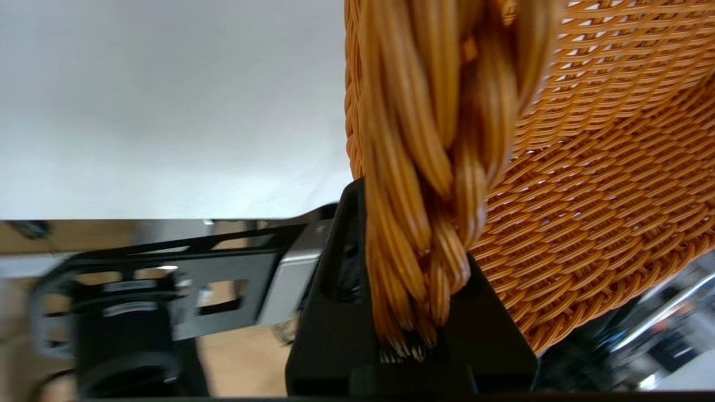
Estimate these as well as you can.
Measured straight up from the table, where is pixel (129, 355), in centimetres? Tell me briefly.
Measured up from the table, pixel (129, 355) is at 6.4 centimetres.
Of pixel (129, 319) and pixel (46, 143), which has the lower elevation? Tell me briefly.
The one that's lower is pixel (46, 143).
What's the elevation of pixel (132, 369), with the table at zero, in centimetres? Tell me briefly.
Measured up from the table, pixel (132, 369) is at 7.3 centimetres.
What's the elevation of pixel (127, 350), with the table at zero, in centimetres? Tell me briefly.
Measured up from the table, pixel (127, 350) is at 5.9 centimetres.
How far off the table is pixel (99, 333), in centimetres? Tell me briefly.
Measured up from the table, pixel (99, 333) is at 3.5 centimetres.
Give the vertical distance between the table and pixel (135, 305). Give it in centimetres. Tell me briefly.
Pixel (135, 305) is 1.6 centimetres above the table.
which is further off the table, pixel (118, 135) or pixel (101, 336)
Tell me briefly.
Of pixel (118, 135) and pixel (101, 336), pixel (101, 336) is higher.
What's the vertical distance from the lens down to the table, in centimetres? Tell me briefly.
The camera is 27.1 centimetres above the table.
